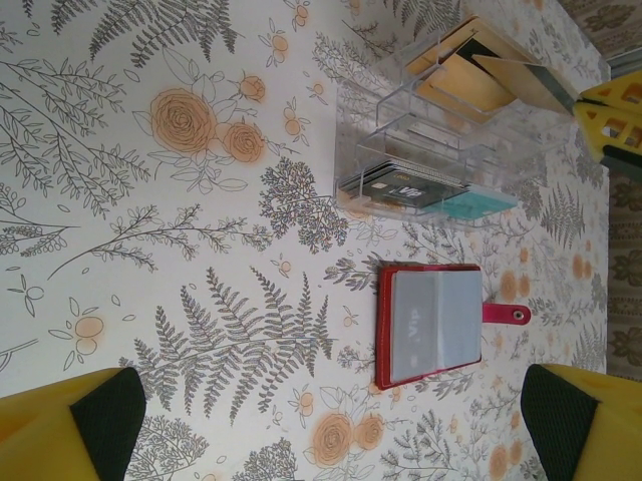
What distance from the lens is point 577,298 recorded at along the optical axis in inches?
23.59

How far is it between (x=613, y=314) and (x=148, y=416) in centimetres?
80.3

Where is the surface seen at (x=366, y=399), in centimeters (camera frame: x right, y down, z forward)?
(3.5, 13.1, 32.3)

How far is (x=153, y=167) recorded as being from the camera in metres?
0.23

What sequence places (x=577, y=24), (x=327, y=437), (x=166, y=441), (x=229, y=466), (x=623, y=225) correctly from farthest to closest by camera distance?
(x=623, y=225), (x=577, y=24), (x=327, y=437), (x=229, y=466), (x=166, y=441)

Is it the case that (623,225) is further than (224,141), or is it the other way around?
(623,225)

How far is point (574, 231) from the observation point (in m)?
0.60

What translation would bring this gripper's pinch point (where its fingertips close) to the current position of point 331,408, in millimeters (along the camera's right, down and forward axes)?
(4, 95, 207)

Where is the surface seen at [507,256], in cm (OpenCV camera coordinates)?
(22.1, 1.8, 47.1)

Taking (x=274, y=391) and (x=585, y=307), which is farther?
(x=585, y=307)

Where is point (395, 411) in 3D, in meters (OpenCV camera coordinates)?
(0.063, 0.151, 0.344)

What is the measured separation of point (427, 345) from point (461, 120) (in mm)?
199

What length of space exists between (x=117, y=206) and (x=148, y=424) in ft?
0.41

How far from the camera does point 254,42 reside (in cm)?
27.0

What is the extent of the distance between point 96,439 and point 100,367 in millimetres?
153

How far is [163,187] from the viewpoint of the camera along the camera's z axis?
23.0 centimetres

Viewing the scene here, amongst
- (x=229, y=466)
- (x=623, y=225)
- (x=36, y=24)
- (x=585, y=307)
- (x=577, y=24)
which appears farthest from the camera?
(x=623, y=225)

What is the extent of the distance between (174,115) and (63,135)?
0.06m

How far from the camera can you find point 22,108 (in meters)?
0.19

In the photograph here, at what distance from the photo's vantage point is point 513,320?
1.368ft

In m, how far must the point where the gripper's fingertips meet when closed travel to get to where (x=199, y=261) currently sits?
0.17

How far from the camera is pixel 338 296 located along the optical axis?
1.014 feet

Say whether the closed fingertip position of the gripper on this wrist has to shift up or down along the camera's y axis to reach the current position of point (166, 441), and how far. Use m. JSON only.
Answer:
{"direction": "down", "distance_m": 0.083}

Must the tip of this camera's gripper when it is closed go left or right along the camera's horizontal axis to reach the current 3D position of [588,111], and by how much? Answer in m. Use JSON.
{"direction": "right", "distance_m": 0.150}

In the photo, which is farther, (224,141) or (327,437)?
(327,437)

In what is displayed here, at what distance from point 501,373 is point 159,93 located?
0.45 meters

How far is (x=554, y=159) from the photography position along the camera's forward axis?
1.854ft
